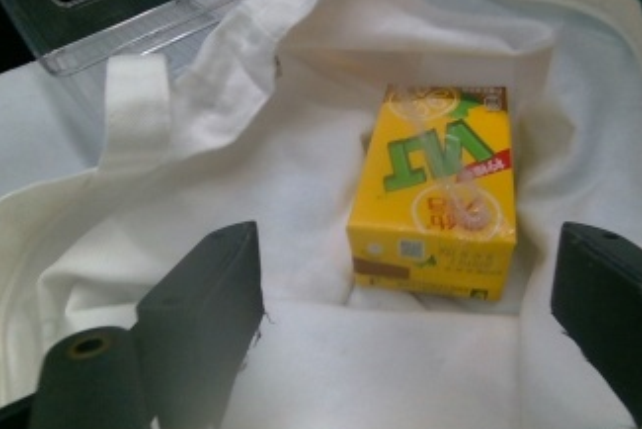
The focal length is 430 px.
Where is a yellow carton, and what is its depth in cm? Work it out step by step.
Position in the image: (431, 220)
Edges: (356, 193), (512, 193)
Size in pixels = 512 − 356 = 156 px
Physical size ≈ 6.3 cm
Distance = focal length × physical size / size in pixels = 430 × 6.3 / 156 = 17.4 cm
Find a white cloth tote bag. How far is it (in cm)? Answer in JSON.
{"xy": [388, 374], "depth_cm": 15.5}
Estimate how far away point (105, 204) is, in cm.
19.6
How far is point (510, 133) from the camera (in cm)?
21.6
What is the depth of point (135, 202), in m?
0.204
